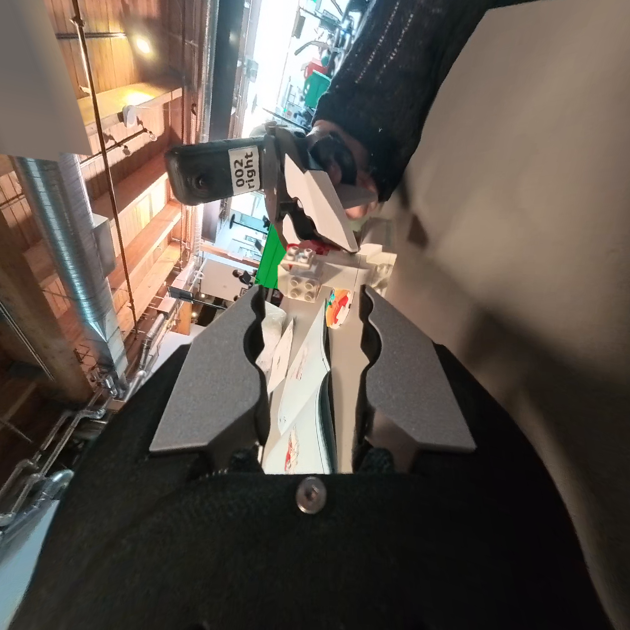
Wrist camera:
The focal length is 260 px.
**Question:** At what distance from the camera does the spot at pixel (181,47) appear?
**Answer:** about 447.3 centimetres

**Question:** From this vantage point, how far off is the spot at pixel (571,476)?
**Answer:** about 7.4 centimetres

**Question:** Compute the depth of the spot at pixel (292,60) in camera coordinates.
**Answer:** about 439.9 centimetres

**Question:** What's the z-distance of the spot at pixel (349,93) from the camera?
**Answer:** about 23.8 centimetres

